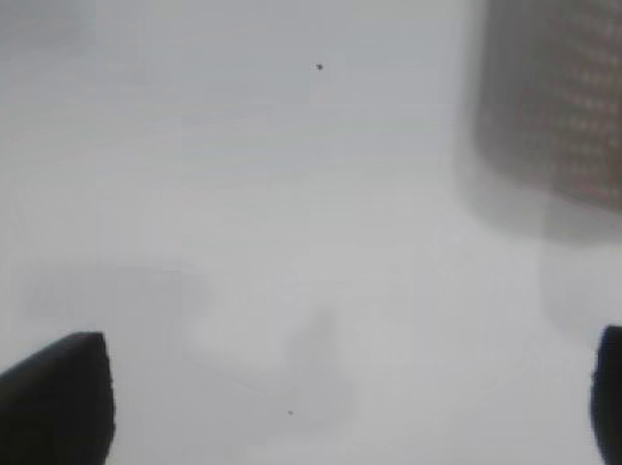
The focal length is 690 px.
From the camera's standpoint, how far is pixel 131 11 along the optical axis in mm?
308

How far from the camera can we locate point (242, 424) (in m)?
0.36

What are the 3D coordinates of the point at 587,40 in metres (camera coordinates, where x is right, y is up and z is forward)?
(0.124, 0.086, 0.303)

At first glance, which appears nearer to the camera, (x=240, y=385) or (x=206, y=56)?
(x=206, y=56)

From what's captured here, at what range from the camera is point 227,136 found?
320 mm

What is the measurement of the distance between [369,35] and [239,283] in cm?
13.2

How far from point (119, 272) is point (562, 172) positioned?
0.22 m

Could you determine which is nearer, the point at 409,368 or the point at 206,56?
the point at 206,56

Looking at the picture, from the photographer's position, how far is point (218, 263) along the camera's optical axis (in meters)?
0.34

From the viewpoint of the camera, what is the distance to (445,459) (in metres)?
0.36

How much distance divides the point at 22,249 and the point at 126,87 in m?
0.09

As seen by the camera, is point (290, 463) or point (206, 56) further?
point (290, 463)

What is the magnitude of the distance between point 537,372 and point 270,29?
0.698 ft

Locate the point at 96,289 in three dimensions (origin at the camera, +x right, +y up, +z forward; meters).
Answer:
(-0.103, -0.028, 0.342)

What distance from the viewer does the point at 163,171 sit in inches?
12.81

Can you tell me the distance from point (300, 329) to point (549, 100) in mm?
162

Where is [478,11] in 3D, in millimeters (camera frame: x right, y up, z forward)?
(74, 98, 302)

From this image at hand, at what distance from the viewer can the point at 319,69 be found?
0.31 meters

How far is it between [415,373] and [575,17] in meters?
0.19

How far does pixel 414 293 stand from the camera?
337 mm

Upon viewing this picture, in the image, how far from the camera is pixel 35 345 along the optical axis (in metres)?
0.35
